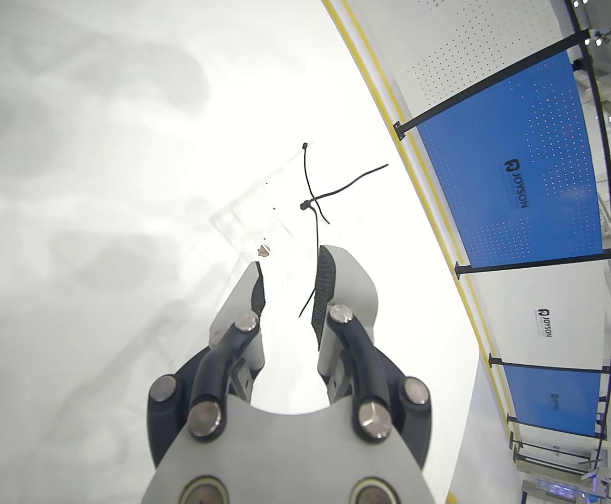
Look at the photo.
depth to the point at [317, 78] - 12in
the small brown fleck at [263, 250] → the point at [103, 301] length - 5in
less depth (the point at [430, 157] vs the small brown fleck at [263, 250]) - the small brown fleck at [263, 250]
